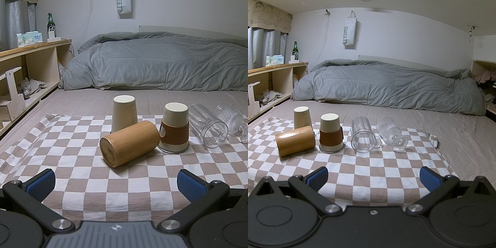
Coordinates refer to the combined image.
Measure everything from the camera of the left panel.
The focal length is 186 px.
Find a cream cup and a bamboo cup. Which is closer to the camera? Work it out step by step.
Cream cup: pixel (124, 114), depth ≈ 45.7 cm
Bamboo cup: pixel (129, 143), depth ≈ 37.4 cm
Compare the depths: 37.4 < 45.7
Closer: bamboo cup
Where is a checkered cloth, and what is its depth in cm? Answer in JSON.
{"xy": [92, 169], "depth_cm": 38.5}
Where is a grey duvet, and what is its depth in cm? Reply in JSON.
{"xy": [178, 63], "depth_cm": 107.7}
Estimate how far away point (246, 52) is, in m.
1.124
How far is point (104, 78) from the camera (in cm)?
108.0
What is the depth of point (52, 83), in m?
1.150
